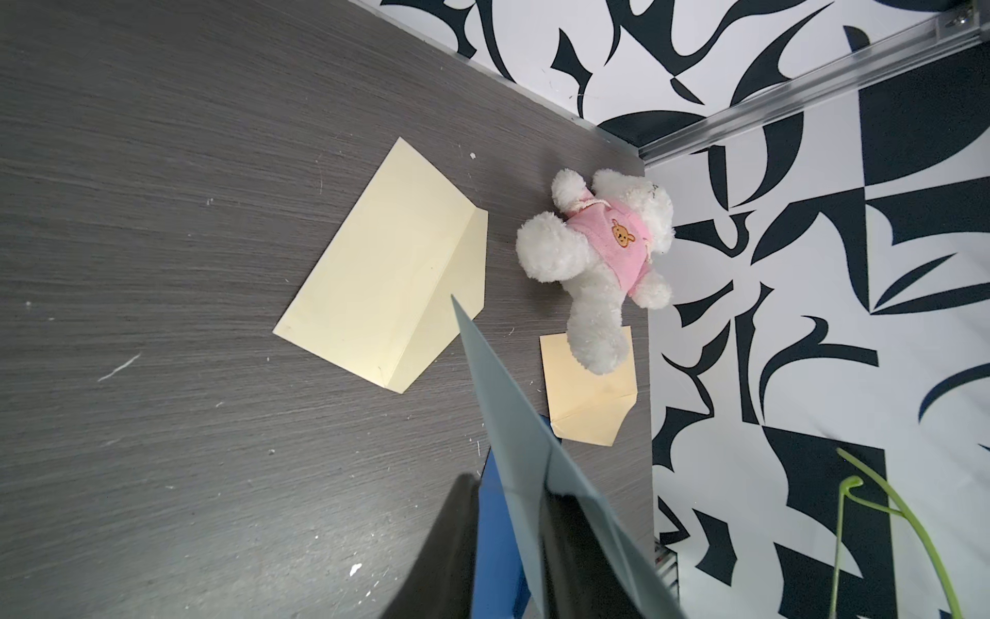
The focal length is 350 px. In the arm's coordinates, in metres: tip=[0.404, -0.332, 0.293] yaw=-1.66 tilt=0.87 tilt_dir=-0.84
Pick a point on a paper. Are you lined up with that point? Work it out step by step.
Paper: at (548, 469)
Going straight down, the gripper lands at: (311, 392)
Offset right in the image: about -0.001 m
Offset up in the image: about 0.010 m (measured parallel to the ground, though from here the point appears below the landing spot)
Image right, in the arm's axes = (cos(yaw), sin(yaw)) = (cos(-1.66), sin(-1.66)) = (-0.089, -0.996)
Image up, in the arm's axes = (-sin(yaw), cos(yaw)) = (0.996, -0.089)
Move = offset right * image right + offset up * image up = -0.001 * (-0.089, -0.996) + 0.010 * (0.996, -0.089) = (0.010, 0.000) m
Goal = tip + move = (0.404, -0.332) + (0.010, 0.000) = (0.414, -0.332) m
Distance to move = sqrt(0.010^2 + 0.000^2) = 0.010 m
Lined up (within 0.02 m)? 0.010 < 0.02, so yes
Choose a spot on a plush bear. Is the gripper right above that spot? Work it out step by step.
Plush bear: at (593, 252)
Going straight down, the gripper lands at: (311, 392)
Offset right in the image: about 0.294 m
Offset up in the image: about 0.145 m
Image right, in the arm's axes = (cos(yaw), sin(yaw)) = (cos(-1.66), sin(-1.66)) = (-0.089, -0.996)
Image up, in the arm's axes = (-sin(yaw), cos(yaw)) = (0.996, -0.089)
Move = offset right * image right + offset up * image up = 0.294 * (-0.089, -0.996) + 0.145 * (0.996, -0.089) = (0.118, -0.306) m
Goal = tip + move = (0.404, -0.332) + (0.118, -0.306) = (0.522, -0.638) m
Distance to move = sqrt(0.118^2 + (-0.306)^2) = 0.328 m
Lined up (within 0.02 m)? 0.328 >= 0.02, so no
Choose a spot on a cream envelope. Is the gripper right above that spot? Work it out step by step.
Cream envelope: at (369, 314)
Going straight down, the gripper lands at: (311, 392)
Offset right in the image: about 0.045 m
Offset up in the image: about 0.064 m
Image right, in the arm's axes = (cos(yaw), sin(yaw)) = (cos(-1.66), sin(-1.66)) = (-0.089, -0.996)
Image up, in the arm's axes = (-sin(yaw), cos(yaw)) = (0.996, -0.089)
Move = offset right * image right + offset up * image up = 0.045 * (-0.089, -0.996) + 0.064 * (0.996, -0.089) = (0.060, -0.051) m
Goal = tip + move = (0.404, -0.332) + (0.060, -0.051) = (0.464, -0.383) m
Distance to move = sqrt(0.060^2 + (-0.051)^2) = 0.079 m
Lined up (within 0.02 m)? 0.079 >= 0.02, so no
